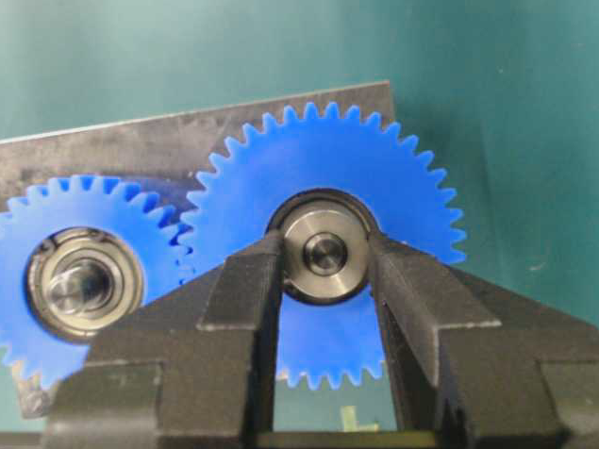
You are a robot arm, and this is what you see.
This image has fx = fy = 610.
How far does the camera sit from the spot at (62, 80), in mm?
Maybe 232 millimetres.
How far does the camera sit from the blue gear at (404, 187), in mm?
Maybe 179 millimetres.
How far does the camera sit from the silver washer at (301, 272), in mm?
Maybe 167 millimetres.
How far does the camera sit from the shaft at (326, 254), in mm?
Maybe 165 millimetres.
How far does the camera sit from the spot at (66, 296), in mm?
Maybe 164 millimetres.
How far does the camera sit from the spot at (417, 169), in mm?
Maybe 178 millimetres.
